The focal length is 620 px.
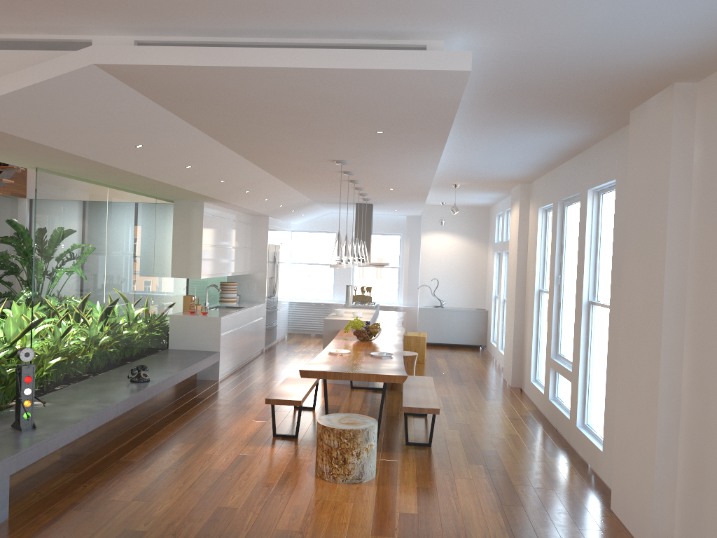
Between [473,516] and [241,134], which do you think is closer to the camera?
[473,516]

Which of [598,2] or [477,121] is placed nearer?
[598,2]

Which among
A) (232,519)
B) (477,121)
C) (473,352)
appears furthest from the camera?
(473,352)

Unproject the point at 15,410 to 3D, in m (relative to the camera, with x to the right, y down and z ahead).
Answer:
(-2.62, 1.08, 4.73)

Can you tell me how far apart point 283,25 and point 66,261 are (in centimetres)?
360

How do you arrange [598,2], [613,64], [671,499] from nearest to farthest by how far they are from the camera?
[598,2] → [613,64] → [671,499]

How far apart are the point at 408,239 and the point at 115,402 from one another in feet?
27.3

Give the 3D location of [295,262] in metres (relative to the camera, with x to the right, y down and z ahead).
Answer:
(-1.32, -0.14, 13.10)

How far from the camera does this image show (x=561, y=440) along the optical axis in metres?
5.83

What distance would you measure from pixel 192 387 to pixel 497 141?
457cm

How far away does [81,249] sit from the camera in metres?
5.74

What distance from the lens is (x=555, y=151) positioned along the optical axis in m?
5.80

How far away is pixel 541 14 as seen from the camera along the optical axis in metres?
2.62

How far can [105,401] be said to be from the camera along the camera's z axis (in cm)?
515

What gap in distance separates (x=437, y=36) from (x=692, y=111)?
1619mm

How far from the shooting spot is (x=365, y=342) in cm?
685

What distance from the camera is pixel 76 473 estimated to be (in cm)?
450

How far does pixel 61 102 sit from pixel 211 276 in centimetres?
517

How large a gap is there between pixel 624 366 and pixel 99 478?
3.72m

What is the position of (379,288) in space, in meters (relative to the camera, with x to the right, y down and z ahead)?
(0.43, 0.40, 12.94)

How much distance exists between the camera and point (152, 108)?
3822mm

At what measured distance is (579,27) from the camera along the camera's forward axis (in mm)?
2754

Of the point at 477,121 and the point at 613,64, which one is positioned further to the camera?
the point at 477,121
